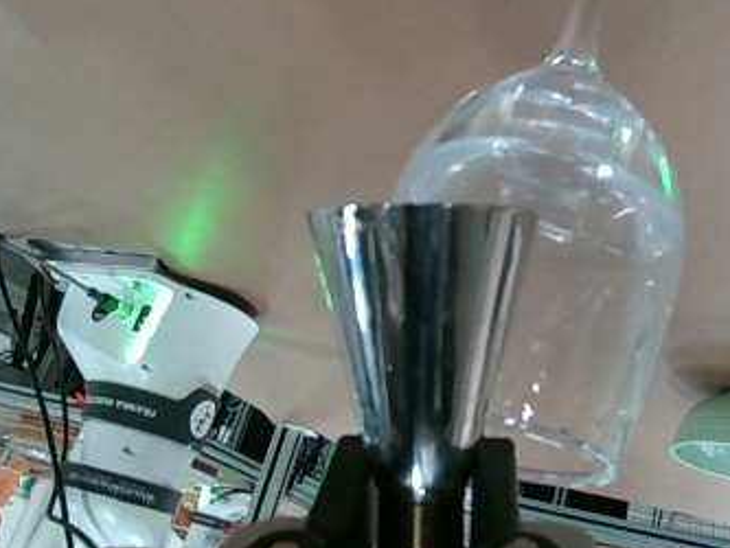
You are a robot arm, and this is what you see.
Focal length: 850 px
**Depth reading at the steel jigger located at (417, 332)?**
Maybe 13.5 centimetres.

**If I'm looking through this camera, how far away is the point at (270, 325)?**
Close to 95.1 centimetres.

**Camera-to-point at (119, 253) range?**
Maybe 85.3 centimetres.

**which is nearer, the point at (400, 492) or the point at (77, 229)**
The point at (400, 492).

